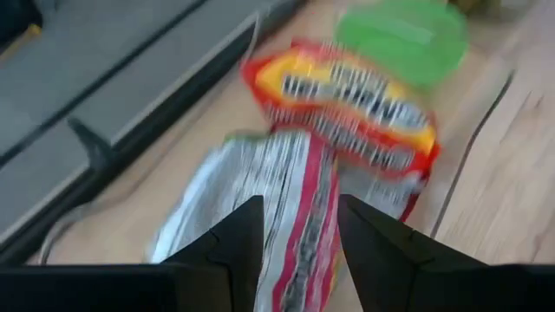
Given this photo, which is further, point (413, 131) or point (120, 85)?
point (120, 85)

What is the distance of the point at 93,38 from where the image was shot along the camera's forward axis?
1.863 metres

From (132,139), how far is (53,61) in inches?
82.44

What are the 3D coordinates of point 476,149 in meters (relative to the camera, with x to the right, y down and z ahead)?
(0.177, -0.008, 0.250)

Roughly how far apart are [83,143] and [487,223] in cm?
38.2

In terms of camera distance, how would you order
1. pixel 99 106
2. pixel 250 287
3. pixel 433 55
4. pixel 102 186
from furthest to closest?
pixel 99 106, pixel 102 186, pixel 433 55, pixel 250 287

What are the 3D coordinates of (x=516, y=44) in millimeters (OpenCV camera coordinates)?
(255, -123, 298)

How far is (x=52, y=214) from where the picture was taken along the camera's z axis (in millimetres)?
264

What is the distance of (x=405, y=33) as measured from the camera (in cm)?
27.2

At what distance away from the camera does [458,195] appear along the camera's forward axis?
0.764 feet

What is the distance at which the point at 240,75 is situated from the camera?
1.077ft

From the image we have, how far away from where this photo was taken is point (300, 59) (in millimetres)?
197

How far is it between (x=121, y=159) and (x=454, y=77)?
1.155 feet

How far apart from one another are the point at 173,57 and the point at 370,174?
1742 millimetres

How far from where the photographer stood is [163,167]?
283 mm

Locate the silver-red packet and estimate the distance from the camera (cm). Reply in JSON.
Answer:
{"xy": [285, 191], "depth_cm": 16.2}

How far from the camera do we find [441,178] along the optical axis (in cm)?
24.1

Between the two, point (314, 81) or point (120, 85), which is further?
point (120, 85)
